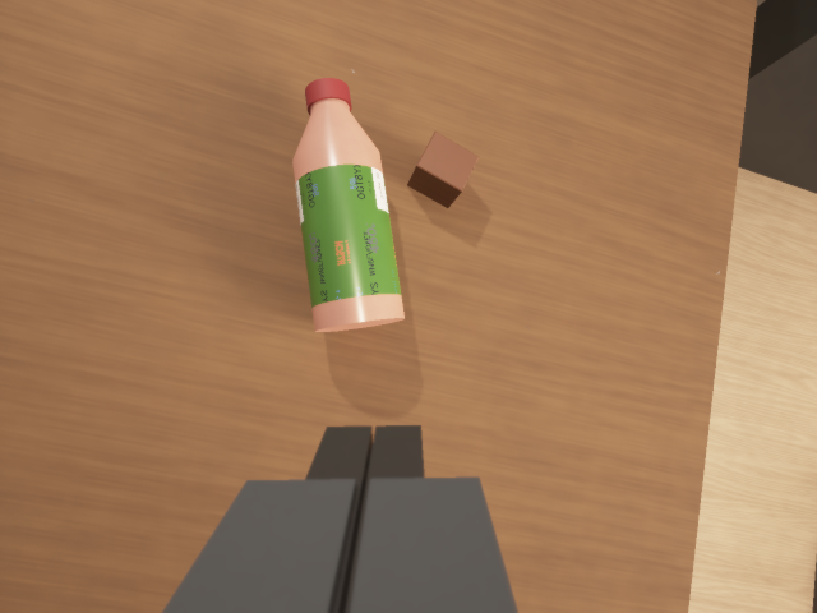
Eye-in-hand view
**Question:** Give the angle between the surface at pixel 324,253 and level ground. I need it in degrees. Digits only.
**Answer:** 37

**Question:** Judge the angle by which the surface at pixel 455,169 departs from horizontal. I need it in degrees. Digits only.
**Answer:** 0

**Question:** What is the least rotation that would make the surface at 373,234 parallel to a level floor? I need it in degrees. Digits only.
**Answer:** 28

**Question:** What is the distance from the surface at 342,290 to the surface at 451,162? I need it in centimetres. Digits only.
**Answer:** 12

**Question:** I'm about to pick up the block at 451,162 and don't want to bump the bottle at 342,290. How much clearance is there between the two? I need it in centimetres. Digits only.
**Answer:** 2

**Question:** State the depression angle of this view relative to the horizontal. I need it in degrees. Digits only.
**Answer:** 77

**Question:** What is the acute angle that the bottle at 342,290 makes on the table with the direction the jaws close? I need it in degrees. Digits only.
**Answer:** 82

